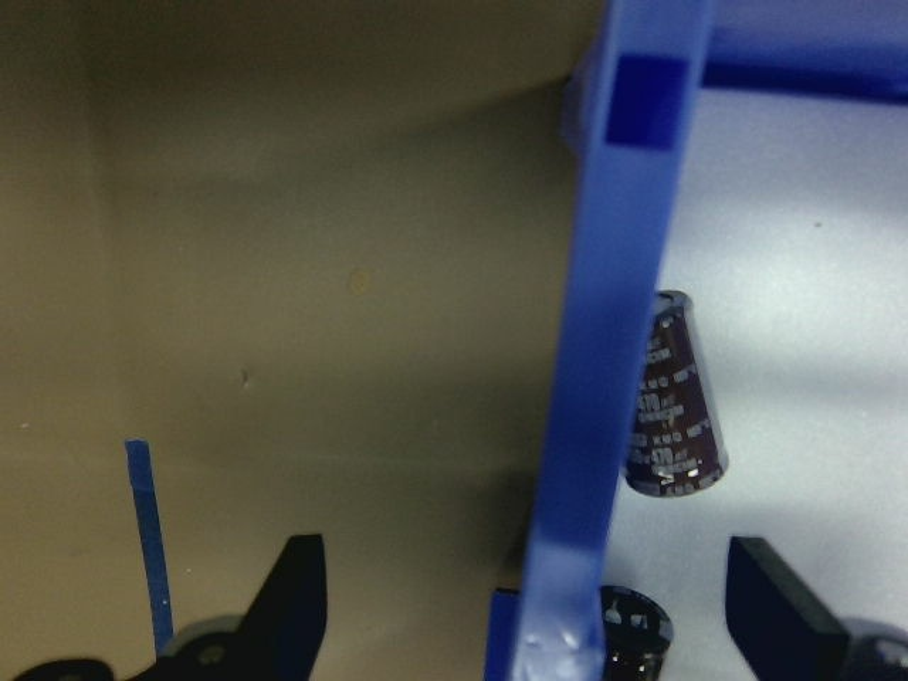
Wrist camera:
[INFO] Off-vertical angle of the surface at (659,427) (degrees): 82
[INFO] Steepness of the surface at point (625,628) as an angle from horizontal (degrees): 69
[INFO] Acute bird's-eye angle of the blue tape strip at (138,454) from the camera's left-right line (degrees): 89
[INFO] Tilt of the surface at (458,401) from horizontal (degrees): 0
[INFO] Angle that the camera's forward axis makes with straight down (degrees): 19
